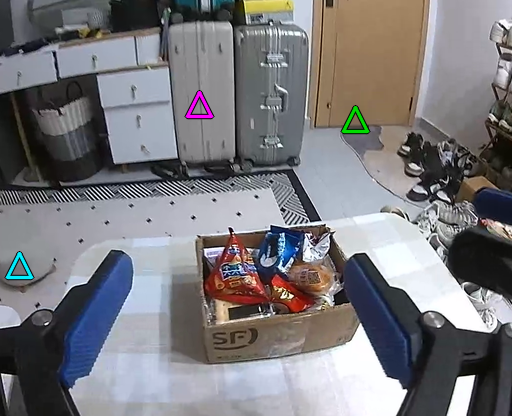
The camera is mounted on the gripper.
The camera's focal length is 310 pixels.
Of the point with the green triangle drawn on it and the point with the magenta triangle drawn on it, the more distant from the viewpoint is the point with the green triangle drawn on it.
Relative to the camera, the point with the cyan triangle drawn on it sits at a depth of 90.6 cm.
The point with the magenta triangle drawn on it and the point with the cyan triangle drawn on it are 110.5 cm apart.
